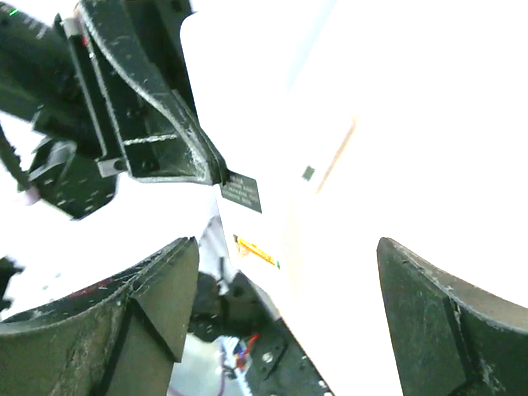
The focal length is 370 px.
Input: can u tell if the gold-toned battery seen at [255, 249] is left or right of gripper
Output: left
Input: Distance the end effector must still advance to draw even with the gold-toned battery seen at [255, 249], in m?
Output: 0.013
